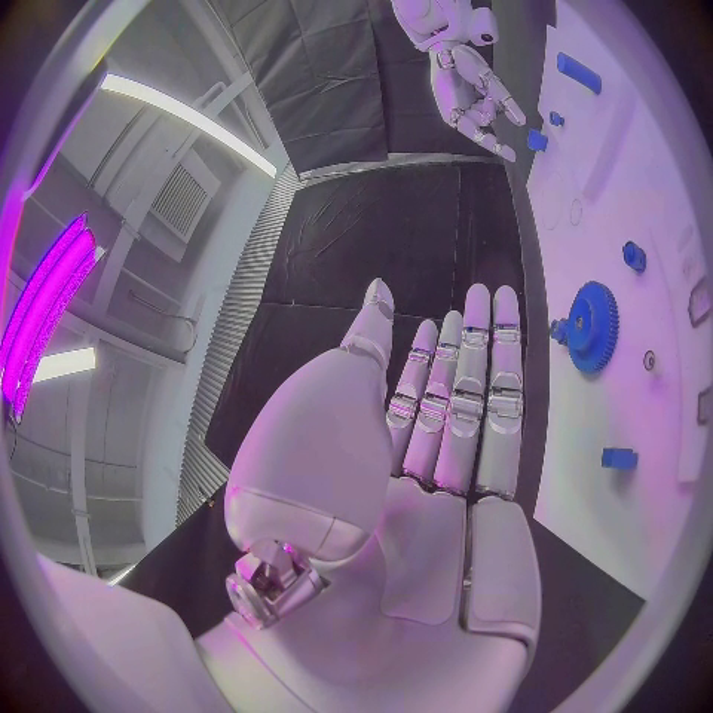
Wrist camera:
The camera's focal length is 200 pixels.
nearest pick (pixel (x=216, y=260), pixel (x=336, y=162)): pixel (x=336, y=162)
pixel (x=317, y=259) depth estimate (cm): 97
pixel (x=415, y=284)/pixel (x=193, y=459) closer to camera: pixel (x=415, y=284)
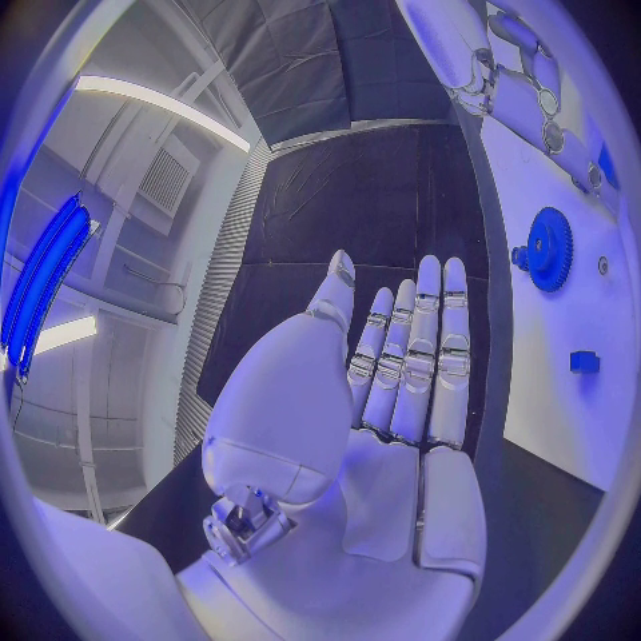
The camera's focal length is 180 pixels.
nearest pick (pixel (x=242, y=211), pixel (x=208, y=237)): pixel (x=242, y=211)
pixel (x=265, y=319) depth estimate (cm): 90
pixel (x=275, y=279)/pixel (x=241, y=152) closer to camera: pixel (x=275, y=279)
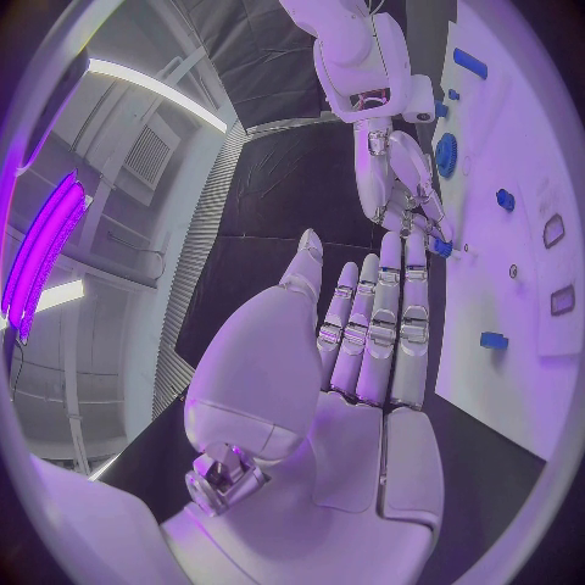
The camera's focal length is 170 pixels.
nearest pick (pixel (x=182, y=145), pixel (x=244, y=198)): pixel (x=244, y=198)
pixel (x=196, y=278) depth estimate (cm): 116
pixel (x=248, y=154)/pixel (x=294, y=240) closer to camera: pixel (x=294, y=240)
